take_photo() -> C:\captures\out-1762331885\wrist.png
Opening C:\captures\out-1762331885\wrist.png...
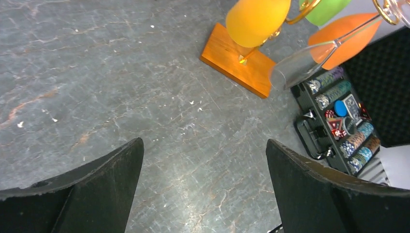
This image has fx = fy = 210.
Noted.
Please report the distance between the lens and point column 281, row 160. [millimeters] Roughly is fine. 117mm
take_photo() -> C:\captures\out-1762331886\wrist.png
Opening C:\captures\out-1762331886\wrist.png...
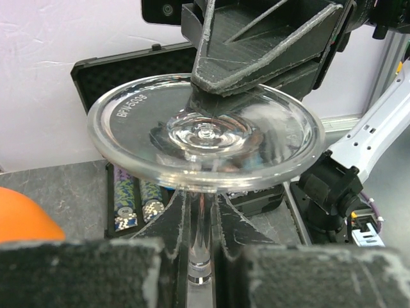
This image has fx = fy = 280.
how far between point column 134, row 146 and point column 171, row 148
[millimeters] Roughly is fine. 10mm
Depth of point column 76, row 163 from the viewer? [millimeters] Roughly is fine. 703mm
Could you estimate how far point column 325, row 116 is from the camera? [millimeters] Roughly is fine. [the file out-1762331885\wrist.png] 607mm
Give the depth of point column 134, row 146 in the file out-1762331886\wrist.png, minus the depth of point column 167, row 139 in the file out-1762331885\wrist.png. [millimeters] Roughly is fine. -367mm
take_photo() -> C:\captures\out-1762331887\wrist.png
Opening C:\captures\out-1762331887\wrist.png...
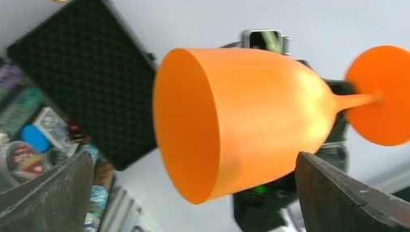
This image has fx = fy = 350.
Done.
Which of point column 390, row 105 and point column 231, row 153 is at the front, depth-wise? point column 231, row 153
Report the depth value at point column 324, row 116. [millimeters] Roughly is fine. 199mm
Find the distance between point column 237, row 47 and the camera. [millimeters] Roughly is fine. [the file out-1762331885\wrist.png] 561mm
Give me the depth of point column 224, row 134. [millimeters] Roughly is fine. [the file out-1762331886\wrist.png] 89mm
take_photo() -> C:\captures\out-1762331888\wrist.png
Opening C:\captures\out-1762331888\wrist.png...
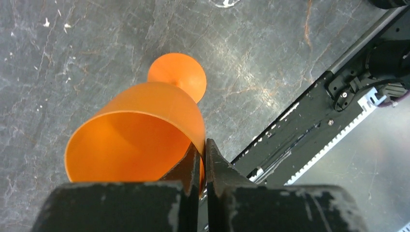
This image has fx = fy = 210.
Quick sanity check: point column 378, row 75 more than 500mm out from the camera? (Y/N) N
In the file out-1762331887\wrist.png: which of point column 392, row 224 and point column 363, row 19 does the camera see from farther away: point column 363, row 19
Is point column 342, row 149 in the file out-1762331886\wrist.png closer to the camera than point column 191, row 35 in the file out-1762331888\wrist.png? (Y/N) N
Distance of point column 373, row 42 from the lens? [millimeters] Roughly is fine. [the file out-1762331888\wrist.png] 354mm
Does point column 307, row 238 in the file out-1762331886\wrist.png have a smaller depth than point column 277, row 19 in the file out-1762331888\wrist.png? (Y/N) N
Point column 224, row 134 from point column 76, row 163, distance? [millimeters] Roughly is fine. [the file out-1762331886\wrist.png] 699mm
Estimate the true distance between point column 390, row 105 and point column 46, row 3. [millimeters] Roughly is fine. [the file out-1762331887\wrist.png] 674mm
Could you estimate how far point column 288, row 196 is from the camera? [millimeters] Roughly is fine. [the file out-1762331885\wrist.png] 107mm
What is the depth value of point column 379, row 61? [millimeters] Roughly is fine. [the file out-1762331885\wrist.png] 619mm
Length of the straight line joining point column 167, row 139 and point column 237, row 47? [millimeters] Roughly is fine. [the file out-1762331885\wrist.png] 310mm
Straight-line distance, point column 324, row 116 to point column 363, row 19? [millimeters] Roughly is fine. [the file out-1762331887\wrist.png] 579mm
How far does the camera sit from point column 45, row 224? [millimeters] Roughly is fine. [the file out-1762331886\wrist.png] 292mm
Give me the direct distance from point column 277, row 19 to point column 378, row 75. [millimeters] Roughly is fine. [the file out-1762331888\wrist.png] 197mm
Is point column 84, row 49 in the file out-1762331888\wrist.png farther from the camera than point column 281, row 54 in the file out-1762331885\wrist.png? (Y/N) N
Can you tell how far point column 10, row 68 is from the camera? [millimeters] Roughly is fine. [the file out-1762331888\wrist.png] 287mm
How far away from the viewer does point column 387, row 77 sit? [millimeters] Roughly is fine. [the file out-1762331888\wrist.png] 333mm
